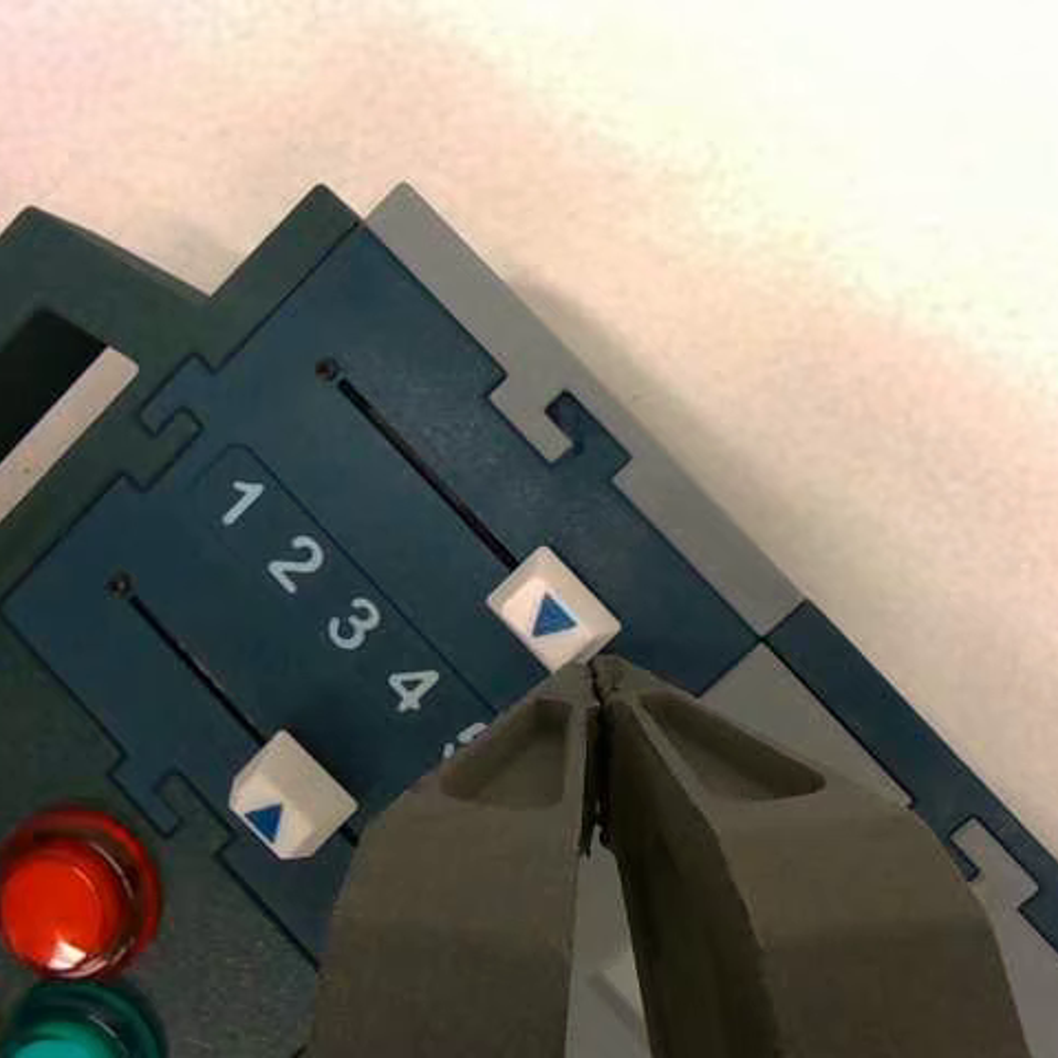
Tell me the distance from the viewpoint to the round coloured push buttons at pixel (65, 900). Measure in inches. Approximately 6.5 in.
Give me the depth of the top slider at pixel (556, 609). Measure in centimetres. It's about 15.4 cm away.
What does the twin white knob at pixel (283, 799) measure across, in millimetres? 19 mm or so.
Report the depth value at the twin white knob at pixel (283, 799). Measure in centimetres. About 15.4 cm from the camera.
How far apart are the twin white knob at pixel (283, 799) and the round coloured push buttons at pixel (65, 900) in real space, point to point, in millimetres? It comes to 50 mm.
